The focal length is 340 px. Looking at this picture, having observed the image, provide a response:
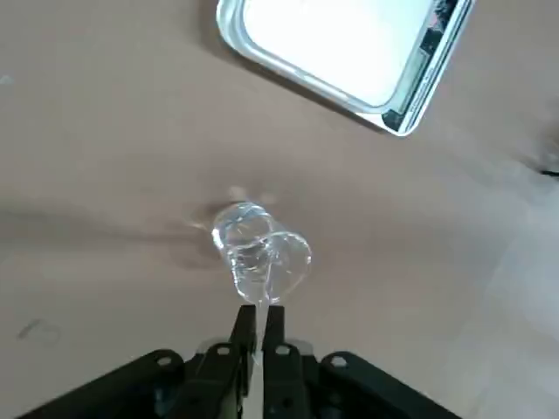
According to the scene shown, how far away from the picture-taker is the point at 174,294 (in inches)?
11.53

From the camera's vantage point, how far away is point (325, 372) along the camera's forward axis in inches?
4.05

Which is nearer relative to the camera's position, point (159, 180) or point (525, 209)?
point (159, 180)

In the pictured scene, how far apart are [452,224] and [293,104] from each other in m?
0.281

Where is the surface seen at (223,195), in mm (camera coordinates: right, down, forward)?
(-48, -15, 280)

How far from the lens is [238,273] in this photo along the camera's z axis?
28.8cm

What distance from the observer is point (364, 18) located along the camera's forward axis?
9.40 inches

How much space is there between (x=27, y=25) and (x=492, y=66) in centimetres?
41.3

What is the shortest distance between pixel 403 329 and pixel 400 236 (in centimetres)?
15.5

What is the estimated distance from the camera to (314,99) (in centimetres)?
28.5

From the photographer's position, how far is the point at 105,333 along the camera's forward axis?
0.911ft

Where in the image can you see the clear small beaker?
(259, 251)

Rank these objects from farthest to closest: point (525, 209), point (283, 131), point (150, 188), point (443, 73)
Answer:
point (525, 209)
point (443, 73)
point (283, 131)
point (150, 188)

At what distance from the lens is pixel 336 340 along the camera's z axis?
41.3 centimetres

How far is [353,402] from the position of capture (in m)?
0.096

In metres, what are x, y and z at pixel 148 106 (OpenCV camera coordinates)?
(-0.091, -0.074, 0.232)

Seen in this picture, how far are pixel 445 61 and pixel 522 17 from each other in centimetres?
14.0

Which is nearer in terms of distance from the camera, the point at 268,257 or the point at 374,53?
the point at 374,53
